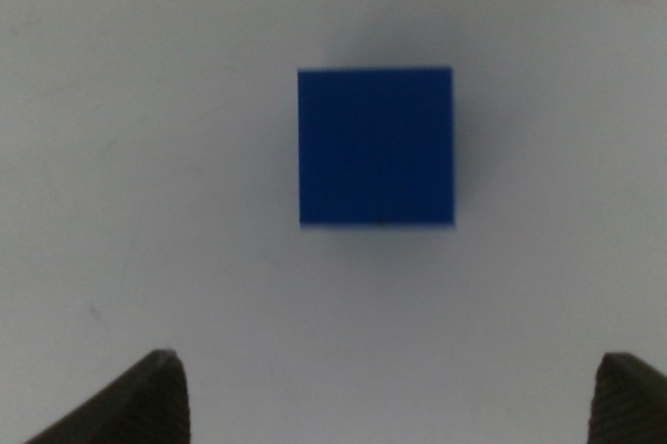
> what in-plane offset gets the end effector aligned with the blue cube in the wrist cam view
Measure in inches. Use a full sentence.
Before approaching the blue cube, the arm must first move 0.0 in left and 1.1 in up.
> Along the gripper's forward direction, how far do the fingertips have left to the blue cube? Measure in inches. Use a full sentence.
The remaining forward travel before the fingers are even with the blue cube is 4.6 in.
